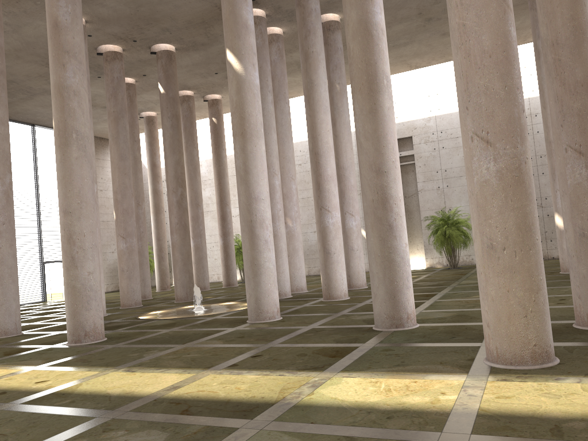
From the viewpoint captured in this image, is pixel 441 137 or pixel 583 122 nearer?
pixel 583 122

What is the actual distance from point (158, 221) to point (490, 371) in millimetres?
25716

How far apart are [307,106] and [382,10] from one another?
20.6 ft

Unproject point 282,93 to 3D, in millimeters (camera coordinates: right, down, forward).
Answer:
(-443, -5027, 20127)

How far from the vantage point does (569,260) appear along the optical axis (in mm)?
8289

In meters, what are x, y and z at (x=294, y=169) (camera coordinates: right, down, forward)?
(0.01, -2.03, 20.12)

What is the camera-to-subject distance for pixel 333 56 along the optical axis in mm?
19461

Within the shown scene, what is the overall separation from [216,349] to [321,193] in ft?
25.1

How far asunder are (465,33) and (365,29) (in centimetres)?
369

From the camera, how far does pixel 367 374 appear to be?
6487 millimetres

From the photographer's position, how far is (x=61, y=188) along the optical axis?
1155cm

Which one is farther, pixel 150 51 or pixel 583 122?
pixel 150 51

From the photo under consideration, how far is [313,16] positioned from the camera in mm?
16146

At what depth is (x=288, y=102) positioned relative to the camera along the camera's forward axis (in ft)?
66.6

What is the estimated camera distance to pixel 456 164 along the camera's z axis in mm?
27303

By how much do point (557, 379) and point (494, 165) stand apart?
8.35 feet

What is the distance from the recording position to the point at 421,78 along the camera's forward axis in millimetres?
28139

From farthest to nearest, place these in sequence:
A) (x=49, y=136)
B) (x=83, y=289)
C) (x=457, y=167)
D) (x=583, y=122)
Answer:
(x=49, y=136)
(x=457, y=167)
(x=83, y=289)
(x=583, y=122)

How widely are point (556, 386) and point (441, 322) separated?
4.59m

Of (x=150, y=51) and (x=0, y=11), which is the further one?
(x=150, y=51)

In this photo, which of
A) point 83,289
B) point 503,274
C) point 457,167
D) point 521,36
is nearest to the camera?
point 503,274

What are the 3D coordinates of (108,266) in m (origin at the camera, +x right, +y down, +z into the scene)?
(-12.40, 3.06, 34.09)

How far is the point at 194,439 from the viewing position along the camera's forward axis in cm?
470
